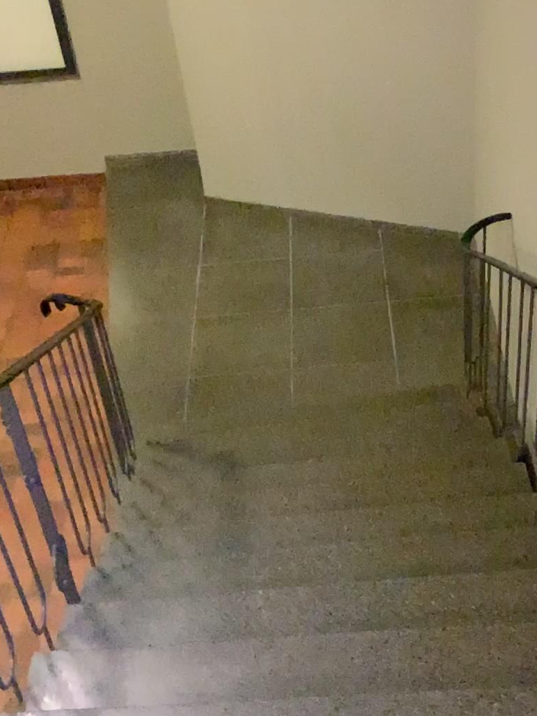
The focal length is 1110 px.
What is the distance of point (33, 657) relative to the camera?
2998 mm

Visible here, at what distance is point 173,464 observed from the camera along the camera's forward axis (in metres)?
4.81

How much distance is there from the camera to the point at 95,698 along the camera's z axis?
9.20 feet

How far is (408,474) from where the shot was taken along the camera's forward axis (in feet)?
14.3

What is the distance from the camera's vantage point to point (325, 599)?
3287 millimetres

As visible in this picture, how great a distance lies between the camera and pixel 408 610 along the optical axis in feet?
10.3

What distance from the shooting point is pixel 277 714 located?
2.64 meters

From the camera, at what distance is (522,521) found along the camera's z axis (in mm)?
3736

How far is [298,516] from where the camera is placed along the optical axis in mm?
4038
